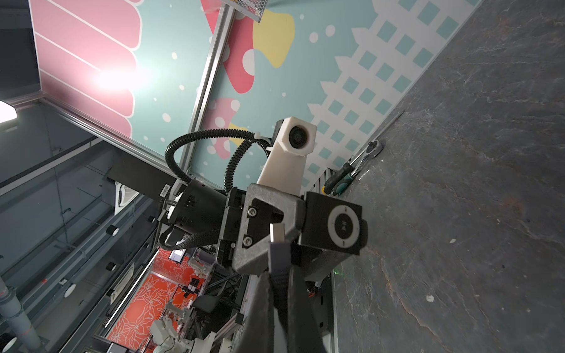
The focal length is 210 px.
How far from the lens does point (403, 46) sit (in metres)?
0.468

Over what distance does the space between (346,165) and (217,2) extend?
46.2 centimetres

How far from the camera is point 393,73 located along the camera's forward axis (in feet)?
1.640

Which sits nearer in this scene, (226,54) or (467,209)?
(467,209)

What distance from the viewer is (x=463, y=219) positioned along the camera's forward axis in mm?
230

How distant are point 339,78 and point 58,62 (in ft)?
2.738

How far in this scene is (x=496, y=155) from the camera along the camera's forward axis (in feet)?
0.742

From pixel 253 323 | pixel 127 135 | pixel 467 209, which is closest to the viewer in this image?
pixel 253 323

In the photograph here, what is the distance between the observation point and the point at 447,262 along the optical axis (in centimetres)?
22.4

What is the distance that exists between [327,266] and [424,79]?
415 millimetres

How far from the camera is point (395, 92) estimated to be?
52.0cm

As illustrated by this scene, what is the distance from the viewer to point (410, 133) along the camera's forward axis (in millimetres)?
372

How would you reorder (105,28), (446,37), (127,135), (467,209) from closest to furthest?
(467,209) → (446,37) → (105,28) → (127,135)

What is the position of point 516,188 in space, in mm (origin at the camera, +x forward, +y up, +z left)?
(199, -10, -213)

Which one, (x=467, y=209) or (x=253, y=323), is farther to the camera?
(x=467, y=209)

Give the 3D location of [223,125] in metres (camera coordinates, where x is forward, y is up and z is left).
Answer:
(0.632, 0.147, 0.182)

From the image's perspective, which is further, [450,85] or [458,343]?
[450,85]

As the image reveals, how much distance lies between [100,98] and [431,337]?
93.3cm

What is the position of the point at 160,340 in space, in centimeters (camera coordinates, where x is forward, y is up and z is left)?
(87.0, -63.1, 50.5)

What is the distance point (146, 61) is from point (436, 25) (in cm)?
71.8

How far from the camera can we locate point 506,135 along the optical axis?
8.93 inches

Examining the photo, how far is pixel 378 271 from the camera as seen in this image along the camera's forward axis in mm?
301

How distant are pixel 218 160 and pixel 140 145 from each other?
0.291 metres
